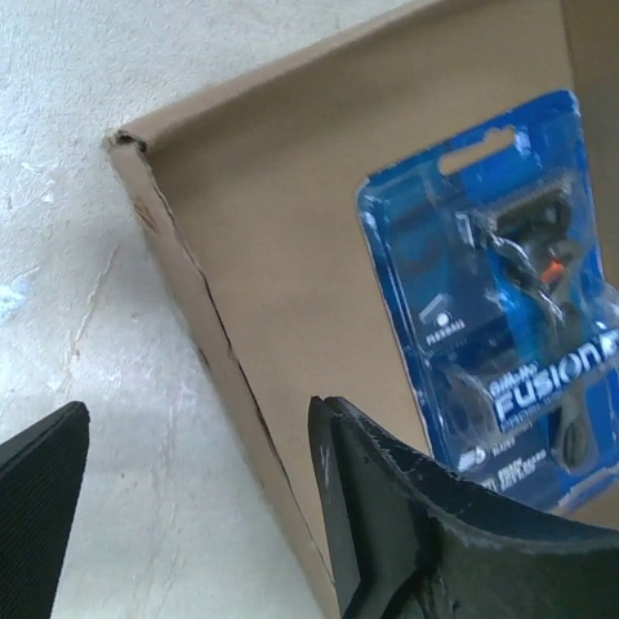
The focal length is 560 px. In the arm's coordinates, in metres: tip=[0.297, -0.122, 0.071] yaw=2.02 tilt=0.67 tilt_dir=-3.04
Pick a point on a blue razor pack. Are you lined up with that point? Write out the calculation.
Blue razor pack: pixel (477, 209)
Spot straight below the gripper: (173, 346)
Gap right in the image ≈ 0.122 m
Gap up in the image ≈ 0.050 m
Image right, in the arm's axes = (cos(yaw), sin(yaw)) = (cos(2.02), sin(2.02)) = (-0.434, 0.901)
Image up, in the arm's axes = (-sin(yaw), cos(yaw)) = (-0.901, -0.434)
Move = gap right · image right + gap up · image up = 0.122 · (-0.434, 0.901) + 0.050 · (-0.901, -0.434) = (-0.098, 0.088) m
Goal = tip + move = (0.297, -0.122) + (-0.098, 0.088) = (0.199, -0.034) m
Distance to move = √((-0.098)² + 0.088²) = 0.132 m
Lined up (within 0.02 m)? 0.132 ≥ 0.02, so no
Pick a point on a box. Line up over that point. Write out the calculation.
Box: pixel (246, 164)
Spot straight below the gripper: (173, 346)
Gap right in the image ≈ 0.025 m
Gap up in the image ≈ 0.064 m
Image right, in the arm's axes = (cos(yaw), sin(yaw)) = (cos(2.02), sin(2.02)) = (-0.434, 0.901)
Image up, in the arm's axes = (-sin(yaw), cos(yaw)) = (-0.901, -0.434)
Move = gap right · image right + gap up · image up = 0.025 · (-0.434, 0.901) + 0.064 · (-0.901, -0.434) = (-0.069, -0.005) m
Goal = tip + move = (0.297, -0.122) + (-0.069, -0.005) = (0.228, -0.127) m
Distance to move = √((-0.069)² + (-0.005)²) = 0.069 m
Lined up before the move (within 0.02 m)? 0.069 ≥ 0.02, so no
